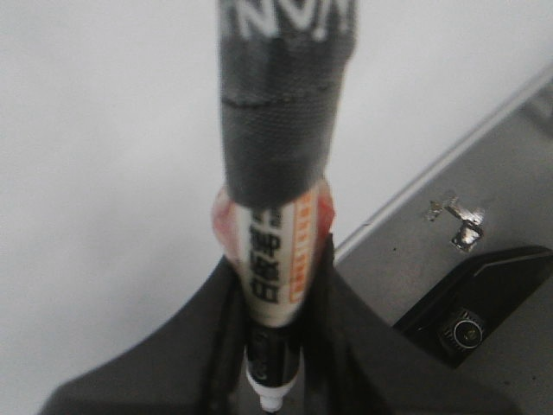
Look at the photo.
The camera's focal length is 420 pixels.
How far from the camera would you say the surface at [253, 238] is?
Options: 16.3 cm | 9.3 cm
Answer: 9.3 cm
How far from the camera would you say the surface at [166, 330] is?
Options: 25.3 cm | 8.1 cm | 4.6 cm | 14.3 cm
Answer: 8.1 cm
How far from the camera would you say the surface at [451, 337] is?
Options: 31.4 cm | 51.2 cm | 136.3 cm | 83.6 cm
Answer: 83.6 cm
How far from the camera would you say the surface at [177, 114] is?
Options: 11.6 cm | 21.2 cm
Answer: 21.2 cm
